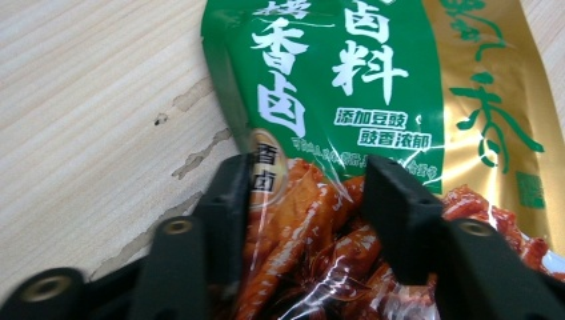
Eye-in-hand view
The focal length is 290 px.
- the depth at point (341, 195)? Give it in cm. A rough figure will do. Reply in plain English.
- The camera depth at point (341, 195) is 9 cm.
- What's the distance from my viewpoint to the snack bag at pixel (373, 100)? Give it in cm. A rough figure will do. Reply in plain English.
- The snack bag at pixel (373, 100) has a depth from the camera of 10 cm.
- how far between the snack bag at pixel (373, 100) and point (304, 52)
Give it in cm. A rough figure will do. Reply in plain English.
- The direct distance between the snack bag at pixel (373, 100) and point (304, 52) works out to 3 cm.
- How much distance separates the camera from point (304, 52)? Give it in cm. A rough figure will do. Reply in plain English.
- In this image, the depth of point (304, 52) is roughly 11 cm.
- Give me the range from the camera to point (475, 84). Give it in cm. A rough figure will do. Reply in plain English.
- Judging by eye, point (475, 84) is 12 cm from the camera.
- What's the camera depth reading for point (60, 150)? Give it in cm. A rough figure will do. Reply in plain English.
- From the lens, point (60, 150) is about 12 cm away.
